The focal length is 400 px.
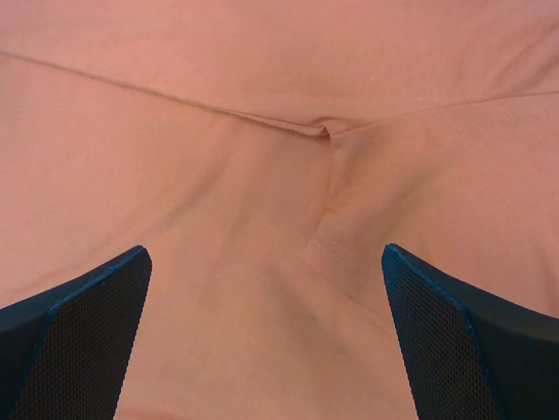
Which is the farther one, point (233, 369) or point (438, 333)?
point (233, 369)

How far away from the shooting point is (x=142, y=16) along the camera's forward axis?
26.1cm

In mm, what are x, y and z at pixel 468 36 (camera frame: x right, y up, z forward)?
(101, 92, 211)

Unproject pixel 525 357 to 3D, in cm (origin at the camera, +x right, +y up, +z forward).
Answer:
(3.8, -2.3, 6.3)

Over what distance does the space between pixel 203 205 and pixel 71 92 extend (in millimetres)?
130

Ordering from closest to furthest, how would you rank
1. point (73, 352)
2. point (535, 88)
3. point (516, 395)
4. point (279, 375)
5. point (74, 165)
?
point (516, 395)
point (73, 352)
point (535, 88)
point (279, 375)
point (74, 165)

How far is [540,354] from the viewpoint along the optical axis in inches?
2.33

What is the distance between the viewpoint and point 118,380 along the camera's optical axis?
0.120m

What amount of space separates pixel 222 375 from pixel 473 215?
0.601 ft

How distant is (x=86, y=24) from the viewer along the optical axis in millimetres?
274

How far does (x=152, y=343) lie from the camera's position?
10.98 inches

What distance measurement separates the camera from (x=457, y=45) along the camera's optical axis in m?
0.212

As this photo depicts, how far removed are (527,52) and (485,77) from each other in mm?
23

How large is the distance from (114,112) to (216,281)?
0.135 meters

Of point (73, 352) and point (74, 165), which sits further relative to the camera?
point (74, 165)

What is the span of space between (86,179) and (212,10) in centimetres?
14.4

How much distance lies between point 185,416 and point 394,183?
0.683 ft

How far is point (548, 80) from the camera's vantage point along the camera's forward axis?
20.2 cm

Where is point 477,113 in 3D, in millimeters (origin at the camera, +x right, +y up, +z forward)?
(106, 51, 212)

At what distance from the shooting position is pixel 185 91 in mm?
255

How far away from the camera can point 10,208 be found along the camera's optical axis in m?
0.306

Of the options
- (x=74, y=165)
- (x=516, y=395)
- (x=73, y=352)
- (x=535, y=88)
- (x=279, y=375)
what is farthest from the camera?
(x=74, y=165)

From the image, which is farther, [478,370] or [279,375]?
[279,375]
